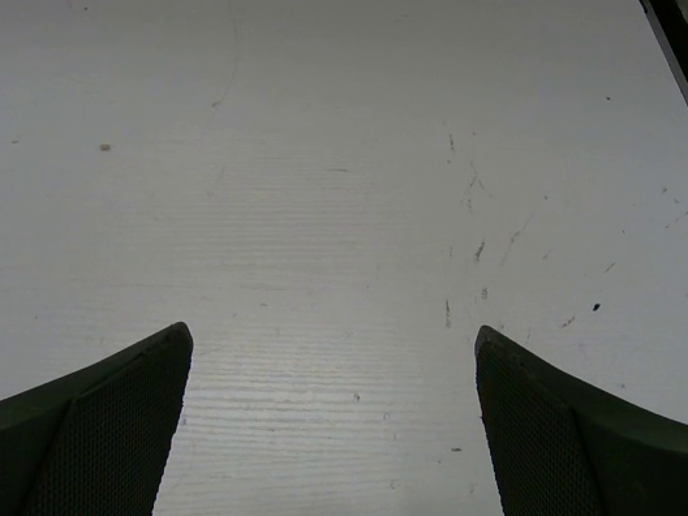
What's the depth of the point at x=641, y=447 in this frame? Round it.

6 cm

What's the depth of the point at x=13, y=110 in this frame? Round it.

33 cm

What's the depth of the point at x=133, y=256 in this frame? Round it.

28 cm

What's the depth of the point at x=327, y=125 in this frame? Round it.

33 cm

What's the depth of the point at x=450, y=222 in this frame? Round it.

30 cm

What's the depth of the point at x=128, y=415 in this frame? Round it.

11 cm

